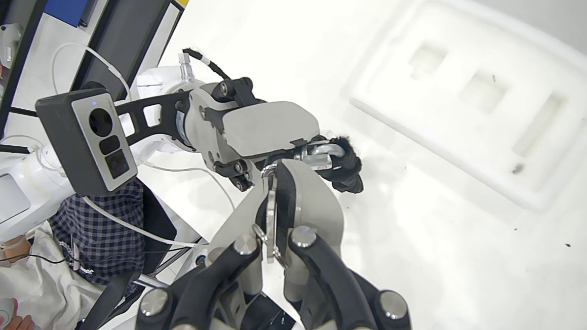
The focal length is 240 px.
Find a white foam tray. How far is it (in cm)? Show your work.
Pixel: (477, 92)
Edge pixels: (446, 159), (527, 25)
Apparent size = sqrt((527 - 446)^2 + (159 - 25)^2) = 157 px
True size: about 21.5 cm
Distance = focal length * true size / apparent size = 240 * 21.5 / 157 = 32.9 cm
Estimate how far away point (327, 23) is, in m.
0.436
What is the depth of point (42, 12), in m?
0.613
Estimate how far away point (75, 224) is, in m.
0.613
